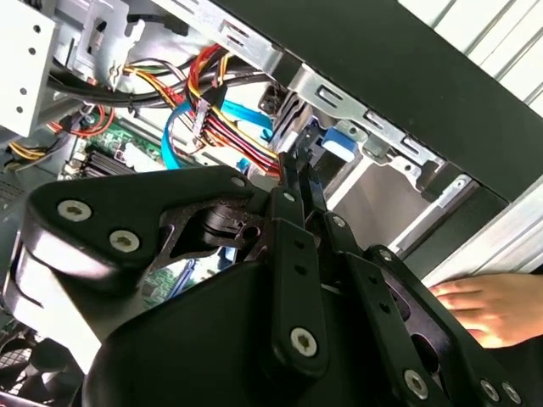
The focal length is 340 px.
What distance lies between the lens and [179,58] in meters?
0.292

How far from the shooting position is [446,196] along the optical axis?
0.168 m

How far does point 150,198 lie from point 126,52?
0.654 feet

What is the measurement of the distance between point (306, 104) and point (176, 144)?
178mm

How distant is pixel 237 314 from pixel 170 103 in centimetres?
19.7

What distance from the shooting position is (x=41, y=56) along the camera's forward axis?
146 mm

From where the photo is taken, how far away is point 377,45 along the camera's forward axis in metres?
0.129

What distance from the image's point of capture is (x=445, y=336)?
3.66 inches

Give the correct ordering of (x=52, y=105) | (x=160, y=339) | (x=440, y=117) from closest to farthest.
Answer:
1. (x=160, y=339)
2. (x=440, y=117)
3. (x=52, y=105)

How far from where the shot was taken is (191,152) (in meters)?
0.326

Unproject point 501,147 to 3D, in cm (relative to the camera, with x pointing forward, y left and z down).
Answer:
(14.8, -10.3, -2.4)

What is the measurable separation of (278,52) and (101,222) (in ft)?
0.327

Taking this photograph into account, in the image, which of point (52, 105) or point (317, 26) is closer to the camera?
point (317, 26)

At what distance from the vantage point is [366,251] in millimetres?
122

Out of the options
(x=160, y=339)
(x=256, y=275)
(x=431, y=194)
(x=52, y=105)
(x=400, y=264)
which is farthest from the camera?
(x=52, y=105)

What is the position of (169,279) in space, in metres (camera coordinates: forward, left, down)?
(0.408, 0.123, 0.095)

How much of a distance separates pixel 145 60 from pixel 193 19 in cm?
16.6

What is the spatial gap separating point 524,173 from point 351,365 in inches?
5.39

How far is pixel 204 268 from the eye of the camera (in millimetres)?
396

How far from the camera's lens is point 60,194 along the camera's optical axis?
7.2 cm

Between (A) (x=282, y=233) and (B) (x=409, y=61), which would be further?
(B) (x=409, y=61)

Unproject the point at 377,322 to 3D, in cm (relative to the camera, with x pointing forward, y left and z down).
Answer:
(7.8, -2.5, 2.8)

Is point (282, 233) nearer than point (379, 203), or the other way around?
point (282, 233)
